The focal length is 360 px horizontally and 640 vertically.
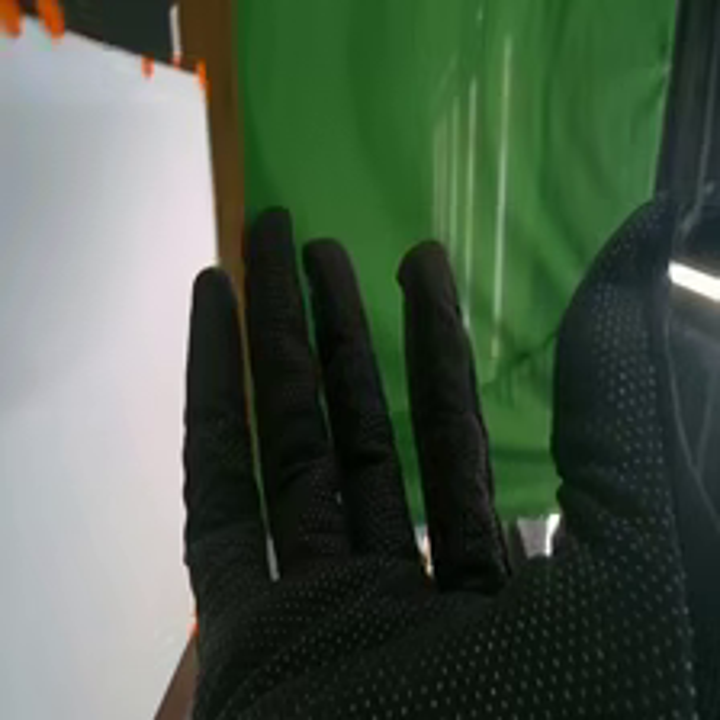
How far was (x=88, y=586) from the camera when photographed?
0.242 meters

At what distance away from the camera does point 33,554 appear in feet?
0.681

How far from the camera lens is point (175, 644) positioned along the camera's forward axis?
329 mm

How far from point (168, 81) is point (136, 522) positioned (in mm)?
222

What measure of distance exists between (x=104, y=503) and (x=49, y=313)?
8.3 centimetres

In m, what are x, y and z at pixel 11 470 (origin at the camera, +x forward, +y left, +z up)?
(0.196, 0.192, -0.035)

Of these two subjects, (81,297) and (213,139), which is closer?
(81,297)

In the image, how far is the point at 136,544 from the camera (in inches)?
11.26

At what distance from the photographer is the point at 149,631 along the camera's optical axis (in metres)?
0.297

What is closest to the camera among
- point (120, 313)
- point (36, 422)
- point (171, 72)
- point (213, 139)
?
point (36, 422)

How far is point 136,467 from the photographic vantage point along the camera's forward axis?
0.287 meters

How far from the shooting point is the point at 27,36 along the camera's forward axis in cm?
20.7

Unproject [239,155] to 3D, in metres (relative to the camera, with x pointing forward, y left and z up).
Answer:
(0.483, 0.166, 0.152)

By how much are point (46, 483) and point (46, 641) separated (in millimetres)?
52

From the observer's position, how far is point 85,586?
9.42 inches

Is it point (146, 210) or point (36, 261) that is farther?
point (146, 210)

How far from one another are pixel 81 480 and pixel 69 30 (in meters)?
0.164

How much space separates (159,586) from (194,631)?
0.068 meters

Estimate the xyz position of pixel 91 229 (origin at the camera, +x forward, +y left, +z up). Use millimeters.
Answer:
(247, 187, 49)

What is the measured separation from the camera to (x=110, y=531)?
0.261m

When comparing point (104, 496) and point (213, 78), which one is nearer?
point (104, 496)

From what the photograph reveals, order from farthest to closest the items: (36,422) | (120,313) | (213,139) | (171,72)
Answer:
1. (213,139)
2. (171,72)
3. (120,313)
4. (36,422)

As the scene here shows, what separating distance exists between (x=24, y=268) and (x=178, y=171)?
159 millimetres
